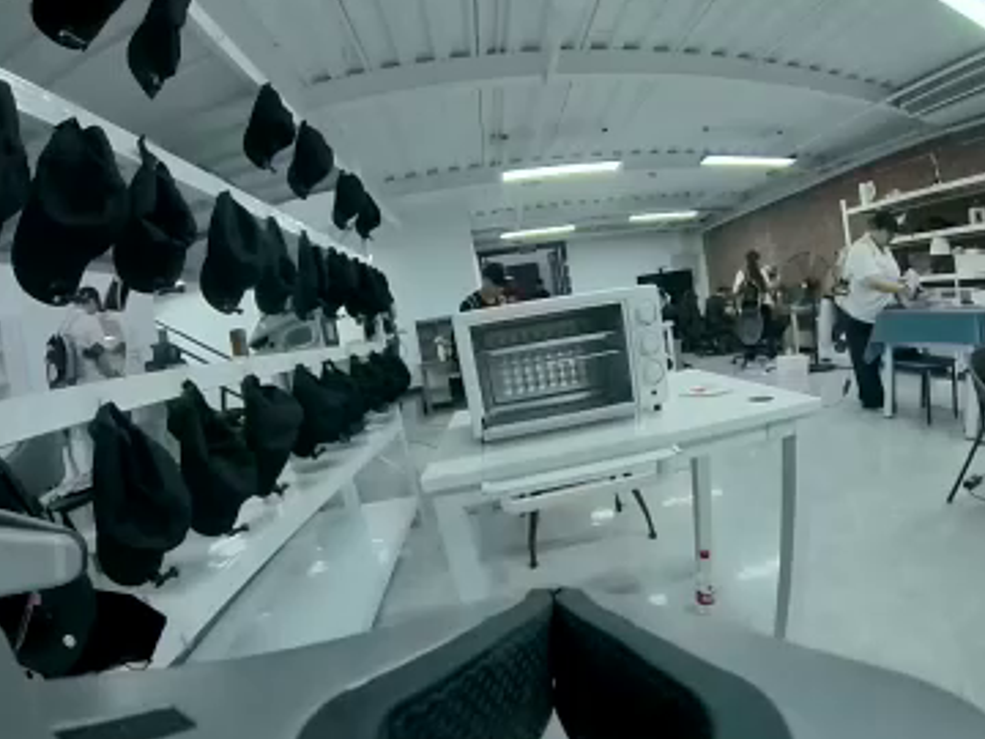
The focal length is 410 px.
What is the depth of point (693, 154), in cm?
460.6
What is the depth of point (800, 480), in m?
0.826
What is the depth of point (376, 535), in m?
1.876
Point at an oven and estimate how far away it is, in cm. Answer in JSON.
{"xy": [581, 359], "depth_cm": 85.7}
